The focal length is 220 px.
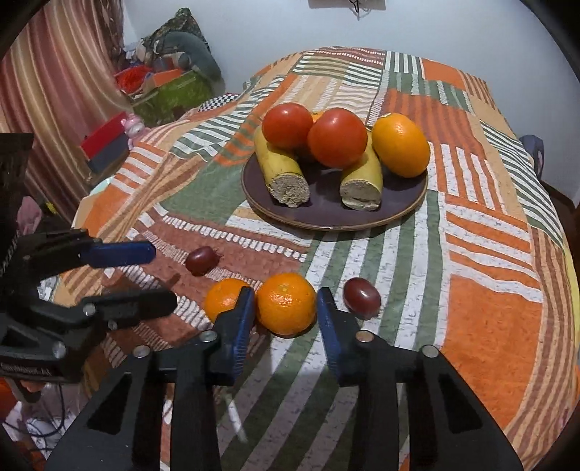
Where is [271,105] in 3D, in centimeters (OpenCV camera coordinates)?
(-2.2, -23.9, 34.9)

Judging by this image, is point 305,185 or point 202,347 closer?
point 202,347

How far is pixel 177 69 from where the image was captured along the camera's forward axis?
1.041 metres

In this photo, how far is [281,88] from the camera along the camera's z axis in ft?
1.225

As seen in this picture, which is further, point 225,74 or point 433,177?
point 225,74

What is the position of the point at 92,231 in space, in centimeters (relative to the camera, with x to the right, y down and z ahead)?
(-30.8, -1.4, 26.4)

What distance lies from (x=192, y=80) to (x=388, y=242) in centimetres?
163.5

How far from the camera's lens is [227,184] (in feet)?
0.816

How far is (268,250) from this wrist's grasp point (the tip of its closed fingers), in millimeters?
54

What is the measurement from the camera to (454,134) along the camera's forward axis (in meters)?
0.235

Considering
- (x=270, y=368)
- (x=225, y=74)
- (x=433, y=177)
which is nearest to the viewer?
(x=270, y=368)

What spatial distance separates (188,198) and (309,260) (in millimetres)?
172

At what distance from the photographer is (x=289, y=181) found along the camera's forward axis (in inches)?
7.09

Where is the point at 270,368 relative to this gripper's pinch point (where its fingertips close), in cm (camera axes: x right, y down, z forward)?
(-0.9, 3.5, -1.8)

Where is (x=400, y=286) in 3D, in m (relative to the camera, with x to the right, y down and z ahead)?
(0.077, 0.030, 0.132)

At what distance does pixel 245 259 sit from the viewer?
0.568ft

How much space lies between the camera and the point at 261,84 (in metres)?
0.461

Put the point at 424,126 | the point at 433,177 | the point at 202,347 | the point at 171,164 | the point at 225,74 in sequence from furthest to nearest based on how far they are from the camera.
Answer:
1. the point at 225,74
2. the point at 171,164
3. the point at 424,126
4. the point at 433,177
5. the point at 202,347

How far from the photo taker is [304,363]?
0.111 meters

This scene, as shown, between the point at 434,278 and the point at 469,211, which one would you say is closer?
the point at 434,278

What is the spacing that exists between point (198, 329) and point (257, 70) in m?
1.564

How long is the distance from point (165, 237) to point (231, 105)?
434 mm

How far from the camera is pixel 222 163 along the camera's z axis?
11.23 inches

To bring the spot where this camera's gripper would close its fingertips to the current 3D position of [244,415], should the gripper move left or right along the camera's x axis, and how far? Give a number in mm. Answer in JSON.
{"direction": "left", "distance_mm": 21}

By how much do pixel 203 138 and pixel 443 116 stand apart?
16.62 inches

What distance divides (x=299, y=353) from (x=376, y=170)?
0.491 ft

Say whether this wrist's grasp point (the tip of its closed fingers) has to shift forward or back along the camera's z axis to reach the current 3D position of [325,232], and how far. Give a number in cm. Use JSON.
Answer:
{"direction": "forward", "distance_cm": 4.6}
